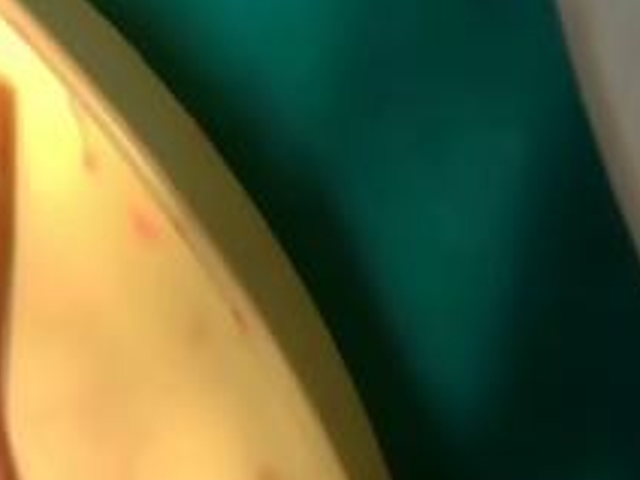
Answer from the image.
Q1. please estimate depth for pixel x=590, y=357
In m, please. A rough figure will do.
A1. 0.08 m

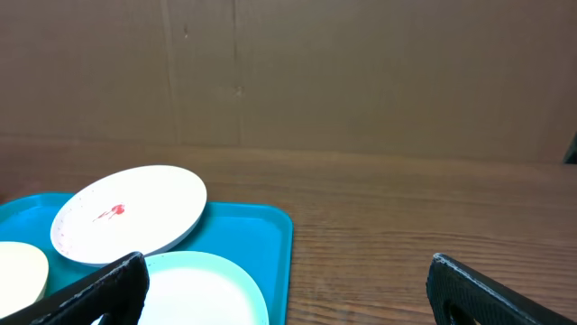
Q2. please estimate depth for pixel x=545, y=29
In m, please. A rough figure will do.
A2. 0.49 m

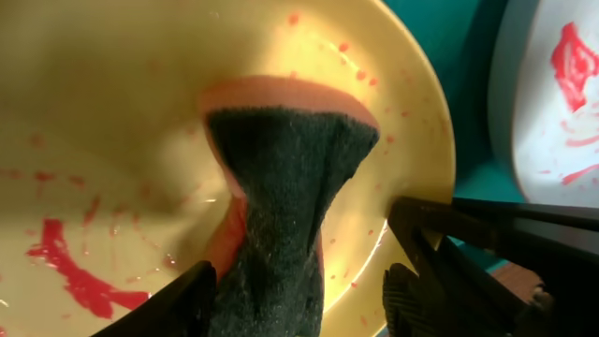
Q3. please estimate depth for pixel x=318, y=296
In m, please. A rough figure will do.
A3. 0.11 m

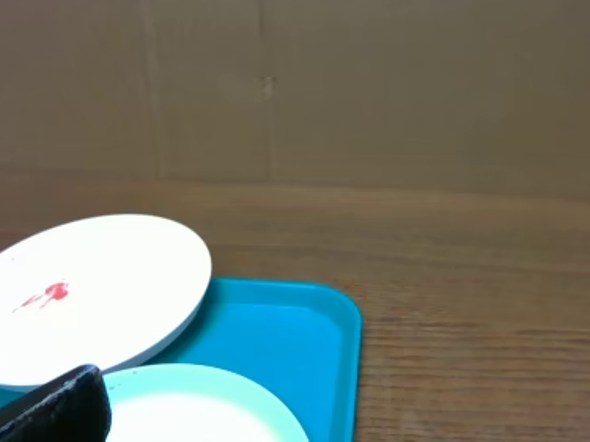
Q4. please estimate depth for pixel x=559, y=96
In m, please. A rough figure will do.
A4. 0.53 m

